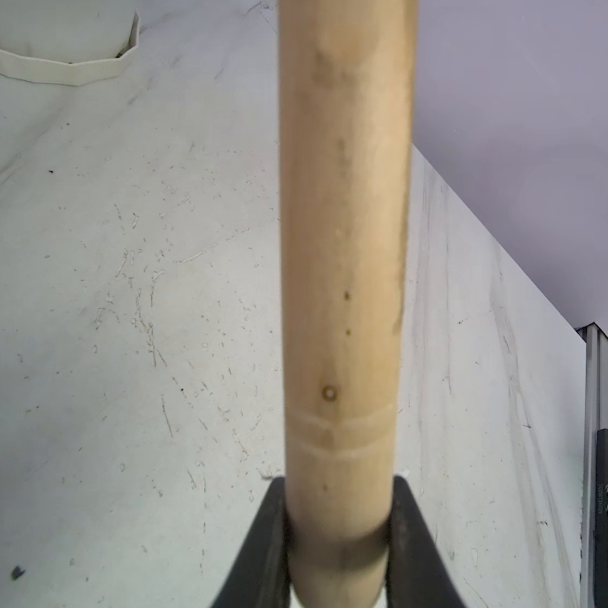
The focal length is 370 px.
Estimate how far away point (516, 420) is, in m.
0.370
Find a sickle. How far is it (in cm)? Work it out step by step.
Pixel: (345, 252)
Edges: (282, 296), (404, 296)
Span in pixels = 404 - 282 = 122 px
Physical span ≈ 2.0 cm
Distance = focal length * physical span / span in pixels = 370 * 2.0 / 122 = 6.1 cm
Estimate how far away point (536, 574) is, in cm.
28.9
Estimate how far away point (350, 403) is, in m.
0.061
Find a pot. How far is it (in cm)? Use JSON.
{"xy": [18, 55], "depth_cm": 23.6}
